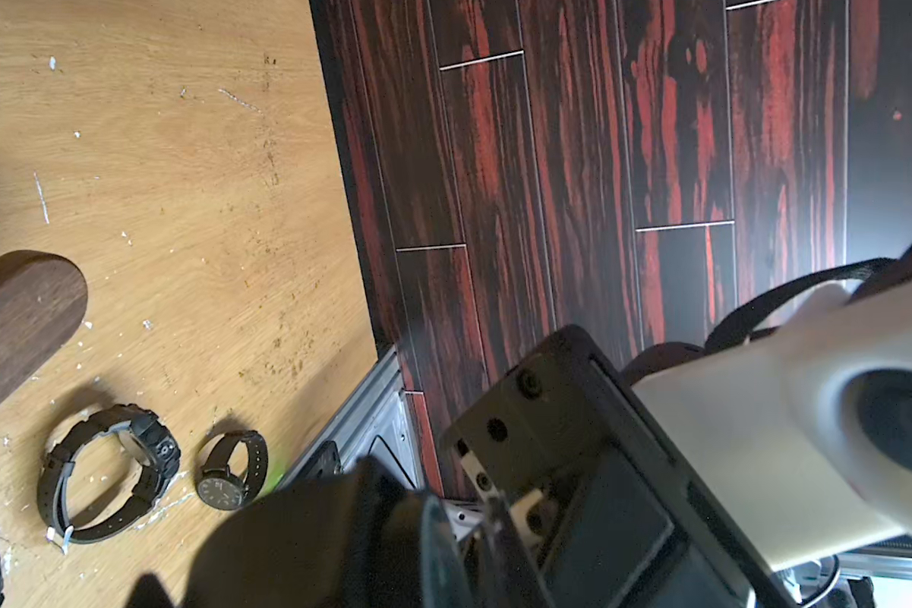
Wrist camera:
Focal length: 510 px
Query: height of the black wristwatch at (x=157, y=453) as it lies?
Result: 4.8 cm
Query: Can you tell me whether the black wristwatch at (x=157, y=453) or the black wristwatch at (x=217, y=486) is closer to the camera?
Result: the black wristwatch at (x=157, y=453)
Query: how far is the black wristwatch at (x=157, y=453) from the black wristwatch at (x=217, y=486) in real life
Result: 9.8 cm
